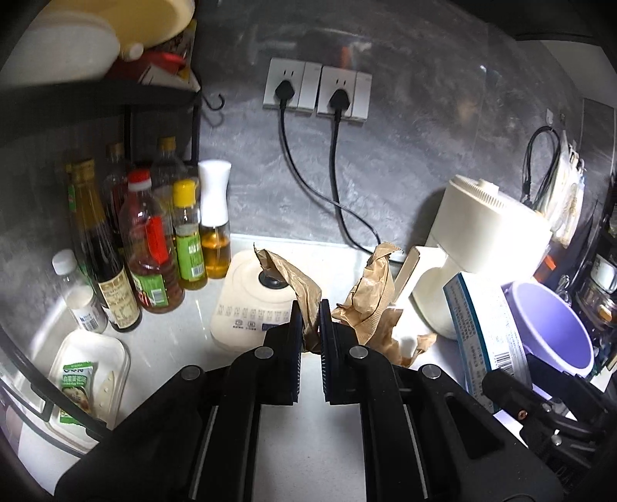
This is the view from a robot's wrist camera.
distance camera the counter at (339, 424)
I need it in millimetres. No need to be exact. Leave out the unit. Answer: 222
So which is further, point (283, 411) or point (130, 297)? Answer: point (130, 297)
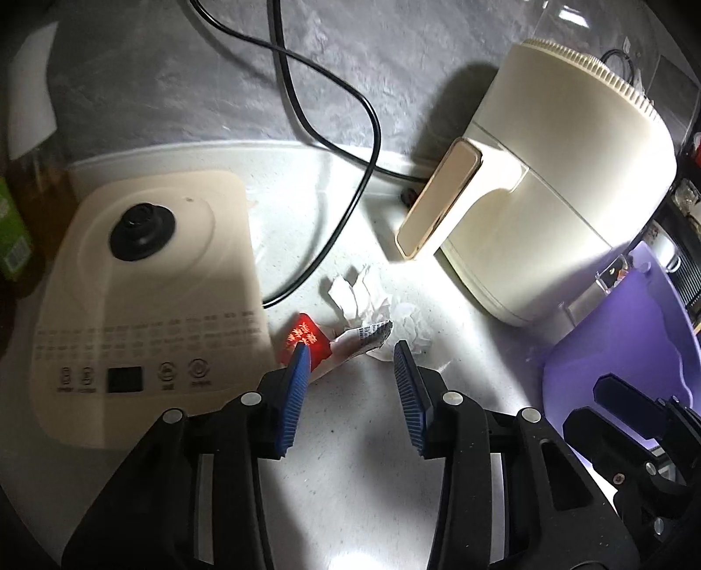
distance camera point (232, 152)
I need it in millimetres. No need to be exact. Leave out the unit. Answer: 218
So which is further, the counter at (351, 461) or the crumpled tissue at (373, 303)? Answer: crumpled tissue
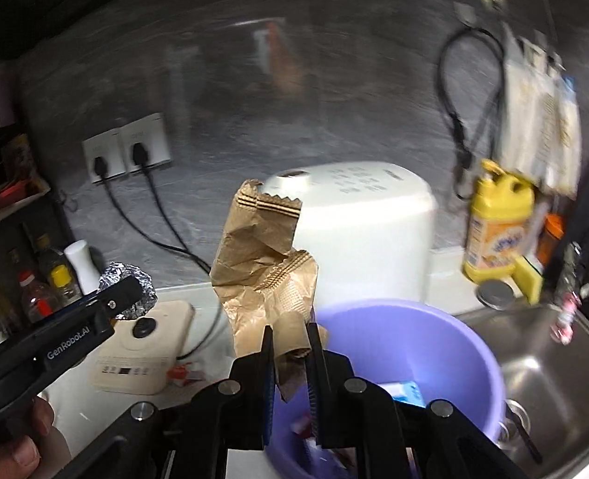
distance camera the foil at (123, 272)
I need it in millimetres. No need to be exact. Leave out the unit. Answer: 189
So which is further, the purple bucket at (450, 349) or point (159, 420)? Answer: purple bucket at (450, 349)
